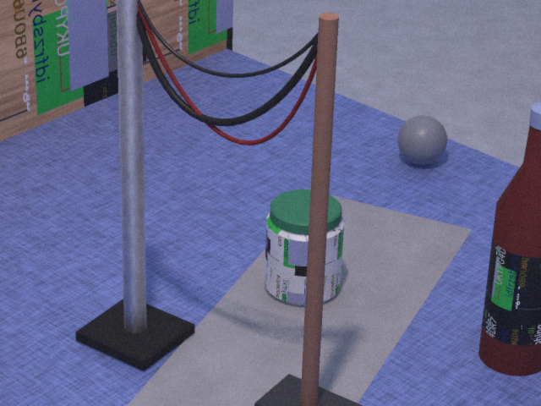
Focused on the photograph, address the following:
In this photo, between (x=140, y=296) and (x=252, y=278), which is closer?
(x=140, y=296)

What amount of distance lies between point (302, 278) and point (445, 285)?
184 mm

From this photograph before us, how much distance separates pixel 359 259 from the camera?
180.0cm

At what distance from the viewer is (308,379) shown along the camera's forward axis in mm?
1502

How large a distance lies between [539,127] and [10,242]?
0.68m

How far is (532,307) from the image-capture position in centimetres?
156.0

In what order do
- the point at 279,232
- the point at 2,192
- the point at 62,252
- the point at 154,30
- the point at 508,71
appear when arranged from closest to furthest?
the point at 154,30 < the point at 279,232 < the point at 62,252 < the point at 2,192 < the point at 508,71

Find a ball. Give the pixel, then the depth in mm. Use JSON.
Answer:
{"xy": [422, 139], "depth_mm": 1973}

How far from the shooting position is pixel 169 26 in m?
2.21

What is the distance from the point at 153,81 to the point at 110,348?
0.70 m

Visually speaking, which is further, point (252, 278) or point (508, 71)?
point (508, 71)

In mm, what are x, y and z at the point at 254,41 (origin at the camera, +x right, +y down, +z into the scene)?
(-47, -486, 4504)

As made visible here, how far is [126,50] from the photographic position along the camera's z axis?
57.48 inches

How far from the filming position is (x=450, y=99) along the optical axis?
13.766ft

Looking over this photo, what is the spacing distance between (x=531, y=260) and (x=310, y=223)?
259mm

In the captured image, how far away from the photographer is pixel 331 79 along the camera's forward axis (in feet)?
4.39

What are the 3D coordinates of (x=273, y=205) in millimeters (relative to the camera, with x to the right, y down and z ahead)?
(3, 2, 1688)

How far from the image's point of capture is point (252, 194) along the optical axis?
6.332 feet
